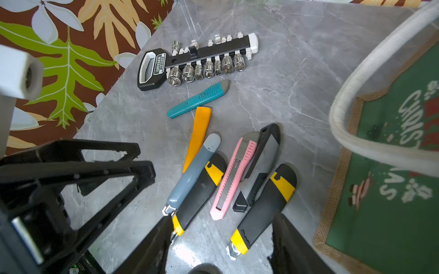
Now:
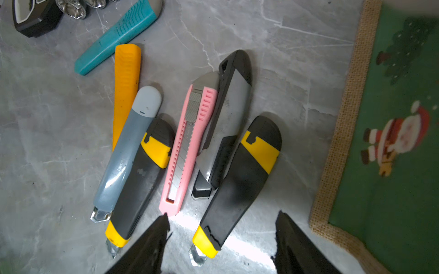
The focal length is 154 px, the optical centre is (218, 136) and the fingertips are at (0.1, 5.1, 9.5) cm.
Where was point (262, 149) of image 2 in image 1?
[284, 185]
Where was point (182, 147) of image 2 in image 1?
[230, 175]
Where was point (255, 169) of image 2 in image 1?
[278, 197]
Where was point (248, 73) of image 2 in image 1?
[278, 137]
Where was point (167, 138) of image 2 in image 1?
[222, 167]
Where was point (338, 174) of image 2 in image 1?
[333, 210]
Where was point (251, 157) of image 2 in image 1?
[276, 189]
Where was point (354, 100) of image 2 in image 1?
[344, 165]
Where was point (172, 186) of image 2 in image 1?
[221, 199]
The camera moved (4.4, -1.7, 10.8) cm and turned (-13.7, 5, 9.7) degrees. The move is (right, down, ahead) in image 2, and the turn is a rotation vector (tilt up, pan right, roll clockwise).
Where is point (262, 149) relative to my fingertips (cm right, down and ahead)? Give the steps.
Same point in image 1: (284, 185)
Lens distortion: small, but non-square pixels can throw off triangulation
Depth ≈ 15.1 cm
Right of the camera = (x - centre x) · depth / focal length = (262 - 218) · 15.1 / 154 = 4.3 cm
Down from the camera = (y - centre y) · depth / focal length = (149 - 136) · 15.1 / 154 = 1.3 cm
Offset = (right, down, depth) - fingertips = (4.3, 1.3, 15.1) - (0.1, 5.1, 9.5) = (4.2, -3.8, 5.6) cm
Would the fingertips close on that exact spot? no
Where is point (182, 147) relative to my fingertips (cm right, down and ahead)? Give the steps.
Same point in image 1: (230, 175)
Lens distortion: small
Corrected for the turn = (230, 175) rotated by (13.7, -5, -9.7) degrees = (220, 136)
Disparity in x = 220 - 182 = 38 px
Pixels from centre = 220 - 218 = 2 px
Depth = (focal length · move right - pixels from centre · move ahead) / disparity = (154 · 4.4 - 2 · 10.8) / 38 = (677.6 - 21.6) / 38 = 656 / 38 = 17.3 cm
Right of the camera = (x - centre x) · depth / focal length = (182 - 218) · 17.3 / 154 = -4.0 cm
Down from the camera = (y - centre y) · depth / focal length = (147 - 136) · 17.3 / 154 = 1.2 cm
Offset = (right, down, depth) - fingertips = (-4.0, 1.2, 17.3) - (0.1, 5.1, 9.5) = (-4.1, -3.9, 7.8) cm
Would the fingertips close on that exact spot? no
